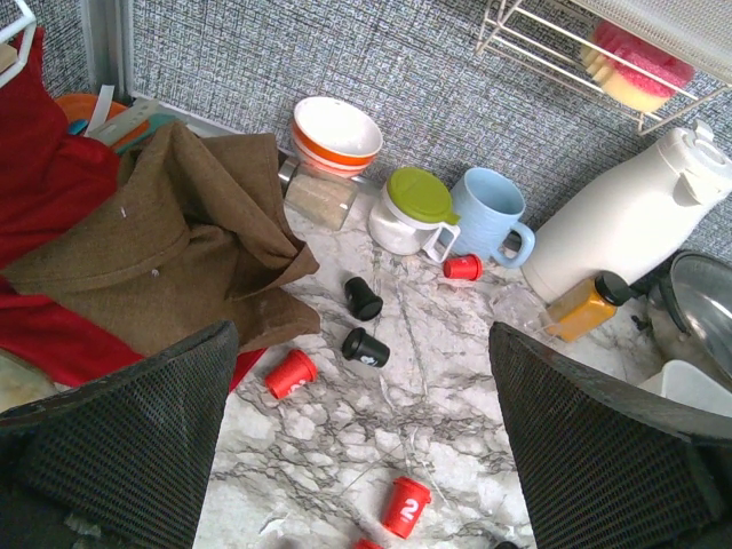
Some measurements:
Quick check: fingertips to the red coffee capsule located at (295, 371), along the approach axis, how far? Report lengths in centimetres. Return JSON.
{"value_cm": 11}
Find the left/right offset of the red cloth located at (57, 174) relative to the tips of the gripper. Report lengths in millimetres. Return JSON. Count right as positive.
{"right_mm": -294}
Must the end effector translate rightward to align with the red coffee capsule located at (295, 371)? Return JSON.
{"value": false}
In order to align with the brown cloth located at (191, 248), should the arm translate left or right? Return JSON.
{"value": "left"}
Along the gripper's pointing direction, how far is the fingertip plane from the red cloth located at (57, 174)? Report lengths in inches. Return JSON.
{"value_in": 11}
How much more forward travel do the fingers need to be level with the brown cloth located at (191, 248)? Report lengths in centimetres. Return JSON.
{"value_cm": 19}
